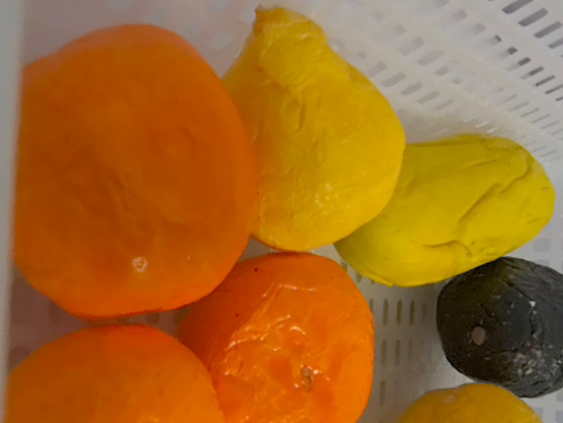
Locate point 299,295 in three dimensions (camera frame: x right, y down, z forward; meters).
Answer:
(0.004, 0.020, 0.147)

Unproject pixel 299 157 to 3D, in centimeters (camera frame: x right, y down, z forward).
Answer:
(0.4, -1.1, 14.8)

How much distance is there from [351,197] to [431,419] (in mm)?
102

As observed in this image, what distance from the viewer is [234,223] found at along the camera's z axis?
5.02 inches

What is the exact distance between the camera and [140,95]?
11.0cm

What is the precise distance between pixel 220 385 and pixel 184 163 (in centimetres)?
4.9

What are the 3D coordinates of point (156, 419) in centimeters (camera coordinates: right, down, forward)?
(-2.4, 3.7, 10.6)

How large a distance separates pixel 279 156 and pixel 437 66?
3.20 inches

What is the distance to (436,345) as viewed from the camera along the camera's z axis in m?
0.271

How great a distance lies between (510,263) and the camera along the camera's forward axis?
0.815ft

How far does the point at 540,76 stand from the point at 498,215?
4.7 cm

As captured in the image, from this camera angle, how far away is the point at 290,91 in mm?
147

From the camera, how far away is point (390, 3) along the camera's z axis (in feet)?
0.565

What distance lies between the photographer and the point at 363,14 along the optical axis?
173mm

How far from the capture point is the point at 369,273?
0.223m

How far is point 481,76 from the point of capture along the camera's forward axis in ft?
0.691
